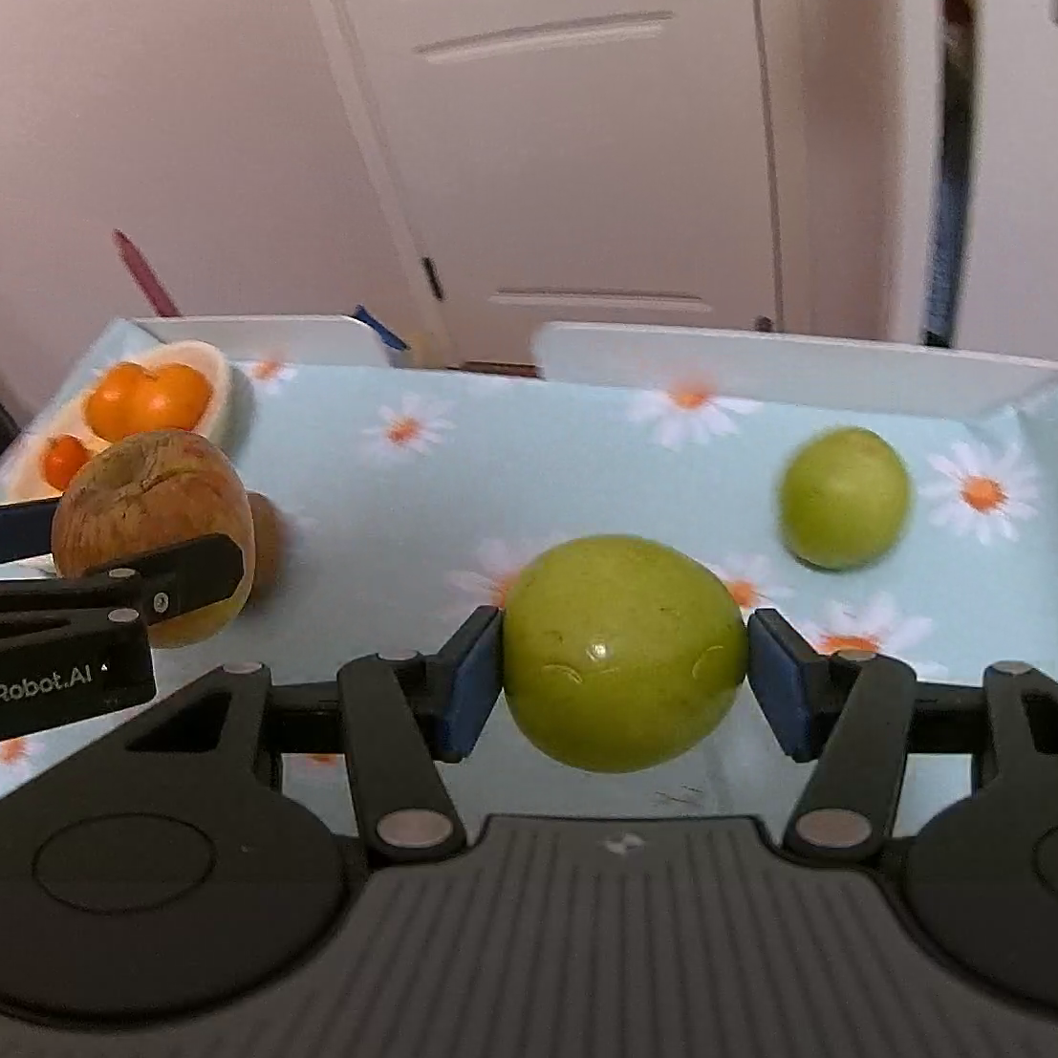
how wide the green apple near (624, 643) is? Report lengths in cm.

4.6

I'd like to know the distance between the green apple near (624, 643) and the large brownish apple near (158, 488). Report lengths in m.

0.148

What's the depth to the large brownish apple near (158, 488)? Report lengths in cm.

17.6

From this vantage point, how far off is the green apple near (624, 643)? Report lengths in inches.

4.8

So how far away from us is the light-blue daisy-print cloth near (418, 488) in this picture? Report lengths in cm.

34.6

